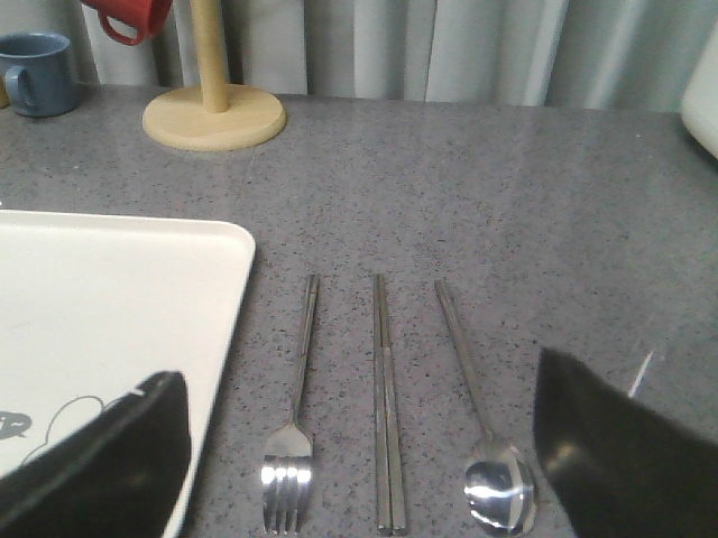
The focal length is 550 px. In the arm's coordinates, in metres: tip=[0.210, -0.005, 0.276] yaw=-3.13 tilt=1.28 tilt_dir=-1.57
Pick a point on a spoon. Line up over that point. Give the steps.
Spoon: at (478, 404)
Where the gripper would land: below the picture
Error right in the picture ~ 0.067 m
Error up in the picture ~ 0.129 m
Picture right, in the arm's axes = (cos(yaw), sin(yaw)) = (cos(-3.13), sin(-3.13)) = (-1.000, -0.012)
Picture up, in the arm's axes = (-sin(yaw), cos(yaw)) = (0.012, -1.000)
Move = error right * picture right + error up * picture up = 0.067 * (-1.000, -0.012) + 0.129 * (0.012, -1.000) = (-0.065, -0.130) m
Target = tip + move = (0.210, -0.005) + (-0.065, -0.130) = (0.145, -0.135) m
Distance to move = sqrt((-0.065)**2 + (-0.130)**2) = 0.145 m
Lined up already (within 0.02 m)? 0.145 >= 0.02, so no
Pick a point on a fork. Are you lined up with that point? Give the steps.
Fork: at (293, 415)
Where the gripper would land: below the picture
Error right in the picture ~ -0.039 m
Error up in the picture ~ 0.113 m
Picture right, in the arm's axes = (cos(yaw), sin(yaw)) = (cos(-3.13), sin(-3.13)) = (-1.000, -0.012)
Picture up, in the arm's axes = (-sin(yaw), cos(yaw)) = (0.012, -1.000)
Move = error right * picture right + error up * picture up = -0.039 * (-1.000, -0.012) + 0.113 * (0.012, -1.000) = (0.040, -0.113) m
Target = tip + move = (0.210, -0.005) + (0.040, -0.113) = (0.250, -0.118) m
Distance to move = sqrt(0.040**2 + (-0.113)**2) = 0.120 m
Lined up (within 0.02 m)? 0.120 >= 0.02, so no
